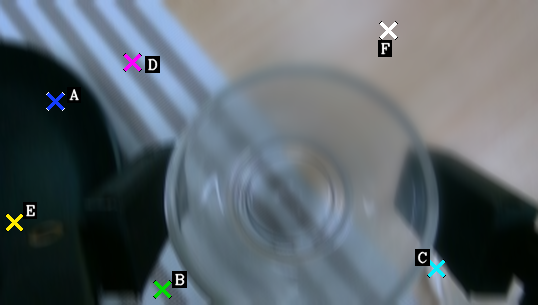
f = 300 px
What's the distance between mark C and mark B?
~16.1 centimeters
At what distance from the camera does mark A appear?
~19.3 centimeters
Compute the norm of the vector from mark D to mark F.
~17.4 centimeters
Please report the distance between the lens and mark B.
~18.0 centimeters
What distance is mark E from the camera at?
~19.0 centimeters
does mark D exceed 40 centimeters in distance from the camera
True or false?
False
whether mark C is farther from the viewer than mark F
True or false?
False
